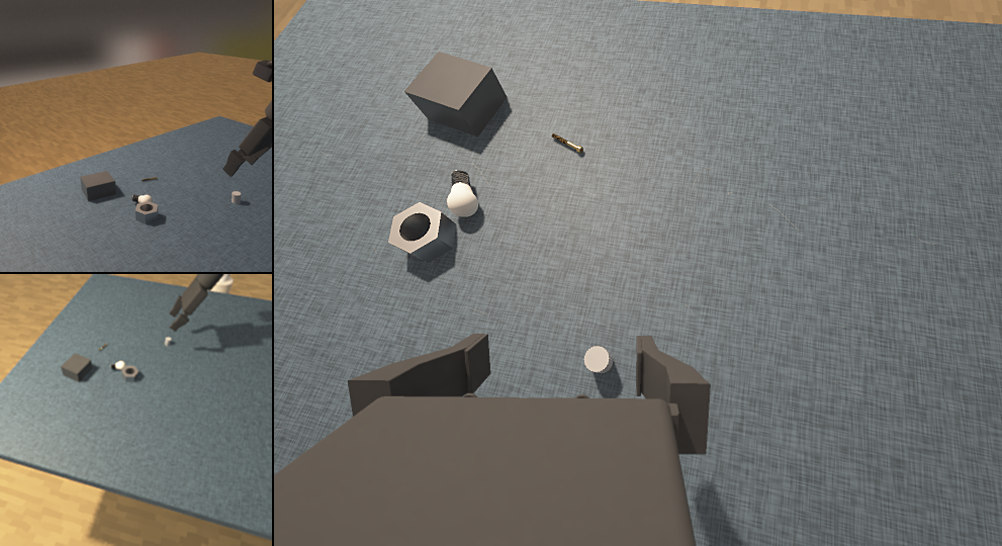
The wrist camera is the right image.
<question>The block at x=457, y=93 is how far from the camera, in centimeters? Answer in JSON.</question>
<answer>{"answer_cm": 28.2}</answer>
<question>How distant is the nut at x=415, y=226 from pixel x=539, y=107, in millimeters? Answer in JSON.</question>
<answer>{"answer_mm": 157}</answer>
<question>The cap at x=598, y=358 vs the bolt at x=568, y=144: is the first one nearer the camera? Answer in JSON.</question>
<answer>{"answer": true}</answer>
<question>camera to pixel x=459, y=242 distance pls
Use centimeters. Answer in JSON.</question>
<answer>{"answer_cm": 26.8}</answer>
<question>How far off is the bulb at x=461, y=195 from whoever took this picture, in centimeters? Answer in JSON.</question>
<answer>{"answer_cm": 25.7}</answer>
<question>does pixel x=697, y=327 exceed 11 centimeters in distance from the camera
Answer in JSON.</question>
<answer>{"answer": true}</answer>
